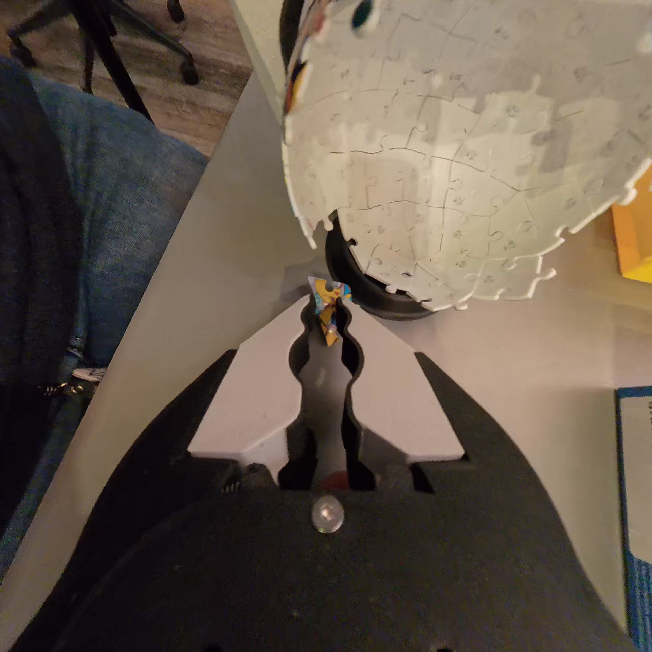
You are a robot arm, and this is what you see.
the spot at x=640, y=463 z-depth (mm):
139
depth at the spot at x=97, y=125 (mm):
200
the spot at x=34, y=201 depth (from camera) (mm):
157
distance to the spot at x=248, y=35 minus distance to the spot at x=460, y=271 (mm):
-50
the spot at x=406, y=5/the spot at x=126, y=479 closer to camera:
spot at x=126, y=479
